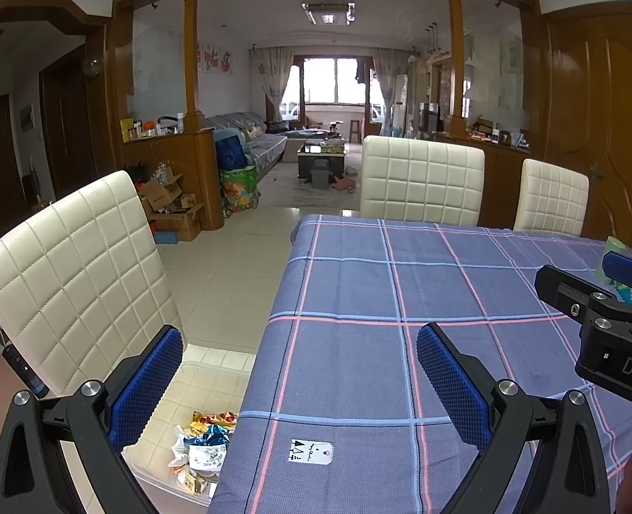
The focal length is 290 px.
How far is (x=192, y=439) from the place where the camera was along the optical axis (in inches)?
16.95

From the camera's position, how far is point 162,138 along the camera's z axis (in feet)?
6.454

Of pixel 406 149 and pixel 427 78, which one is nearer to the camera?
pixel 406 149

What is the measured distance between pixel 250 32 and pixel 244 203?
141.89 inches

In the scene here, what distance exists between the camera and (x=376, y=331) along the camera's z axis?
391 millimetres

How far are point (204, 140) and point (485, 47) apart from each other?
280.3 cm

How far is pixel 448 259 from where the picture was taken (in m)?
0.563

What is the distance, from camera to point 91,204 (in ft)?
1.297

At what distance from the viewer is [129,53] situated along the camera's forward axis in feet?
5.554

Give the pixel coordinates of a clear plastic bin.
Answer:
(206, 370)

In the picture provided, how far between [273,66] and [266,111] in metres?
1.010

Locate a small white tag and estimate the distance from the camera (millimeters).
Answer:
(312, 452), 240 millimeters

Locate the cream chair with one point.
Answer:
(82,277)

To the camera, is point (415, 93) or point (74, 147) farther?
point (415, 93)

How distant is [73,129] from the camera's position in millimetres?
1913

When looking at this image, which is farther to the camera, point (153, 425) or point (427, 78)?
point (427, 78)

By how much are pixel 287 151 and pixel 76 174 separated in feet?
10.786

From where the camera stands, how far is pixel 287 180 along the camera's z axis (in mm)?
3641

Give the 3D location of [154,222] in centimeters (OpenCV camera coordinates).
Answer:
(-133.4, -28.4, 210.8)

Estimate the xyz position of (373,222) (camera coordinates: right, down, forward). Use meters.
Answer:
(0.145, -0.085, 0.708)
